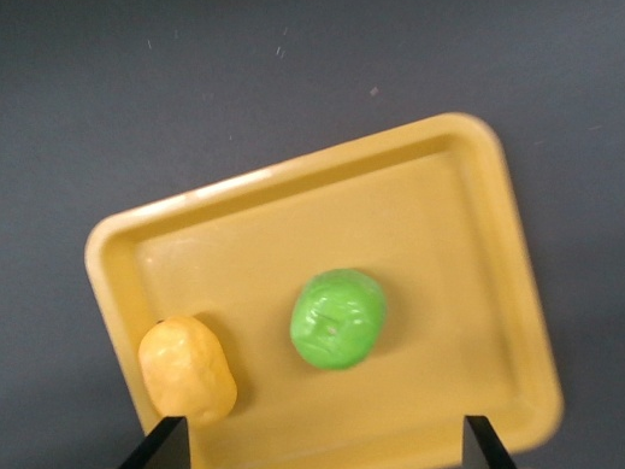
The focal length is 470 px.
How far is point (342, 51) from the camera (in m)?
0.357
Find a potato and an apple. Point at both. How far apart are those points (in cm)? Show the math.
Potato: at (187, 370), depth ~ 34.3 cm
Apple: at (338, 318), depth ~ 31.2 cm
Gap across the image ~ 12.0 cm
Depth gap = 34.3 - 31.2 = 3.1 cm
Straight-line distance = sqrt(gap across the image**2 + depth gap**2) = sqrt(12.0**2 + 3.1**2) = 12.4 cm
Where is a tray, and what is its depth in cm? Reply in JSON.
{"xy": [502, 291], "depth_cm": 36.1}
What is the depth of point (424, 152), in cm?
35.6
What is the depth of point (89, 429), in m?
0.412
